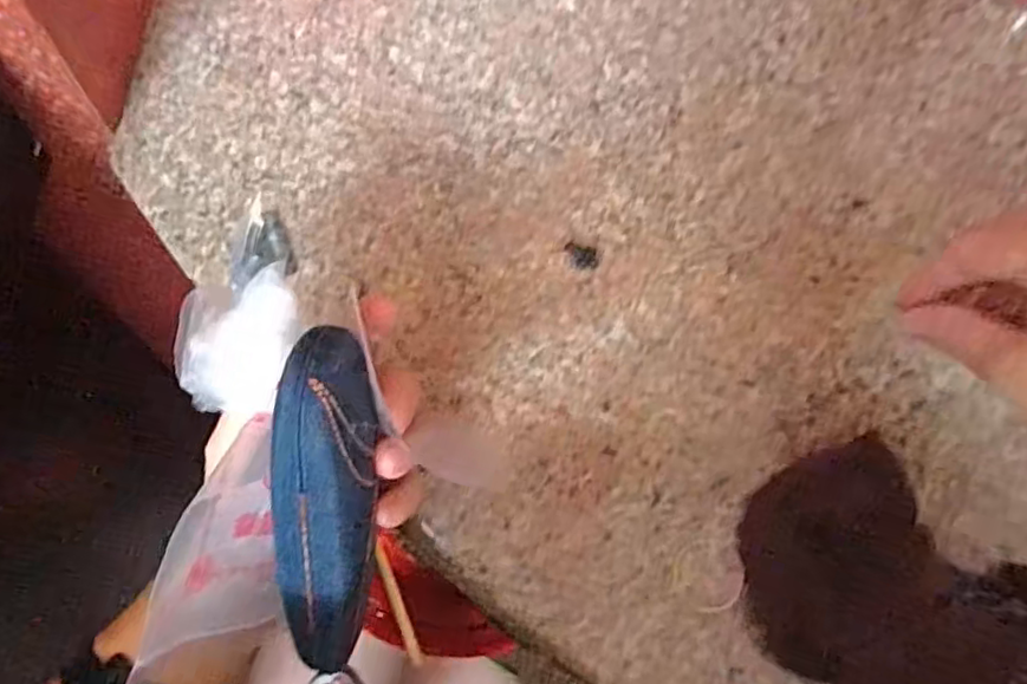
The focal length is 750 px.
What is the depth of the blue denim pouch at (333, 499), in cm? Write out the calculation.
Endpoints: (335, 326), (316, 673)
Actual size ≈ 13.1 cm
Apparent size = √((335 − 316)² + (673 − 326)²) = 348 px
Depth = focal length × actual size / apparent size = 750 × 13.1 / 348 = 28.2 cm
